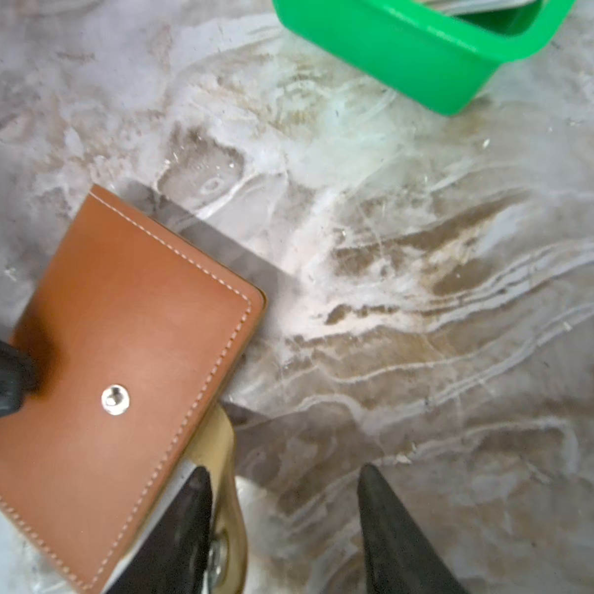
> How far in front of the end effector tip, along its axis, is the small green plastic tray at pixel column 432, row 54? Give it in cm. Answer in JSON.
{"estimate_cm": 4.7}
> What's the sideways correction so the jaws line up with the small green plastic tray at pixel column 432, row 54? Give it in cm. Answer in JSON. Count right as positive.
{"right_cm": 3.9}
